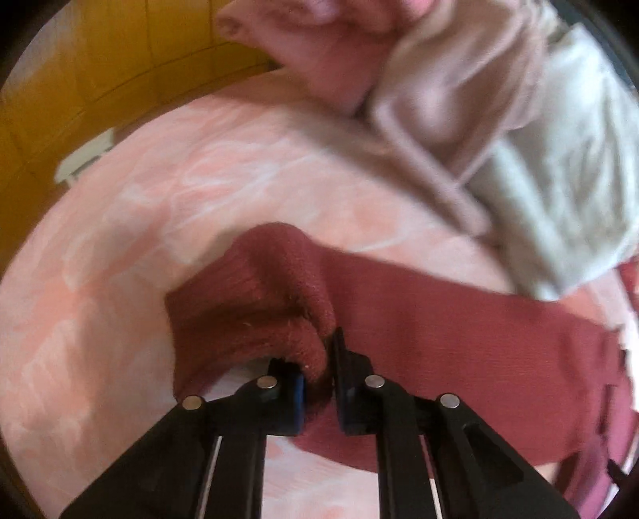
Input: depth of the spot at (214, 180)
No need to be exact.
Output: Around 18 centimeters
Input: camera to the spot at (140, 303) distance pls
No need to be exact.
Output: Around 12 centimeters
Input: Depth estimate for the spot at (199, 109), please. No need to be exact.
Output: Around 24 centimeters
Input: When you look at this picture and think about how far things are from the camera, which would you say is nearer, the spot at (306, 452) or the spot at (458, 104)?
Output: The spot at (306, 452)
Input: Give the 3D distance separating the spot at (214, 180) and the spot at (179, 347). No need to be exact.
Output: Around 13 centimeters
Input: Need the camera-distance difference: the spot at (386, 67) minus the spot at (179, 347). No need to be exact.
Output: Around 3 centimeters
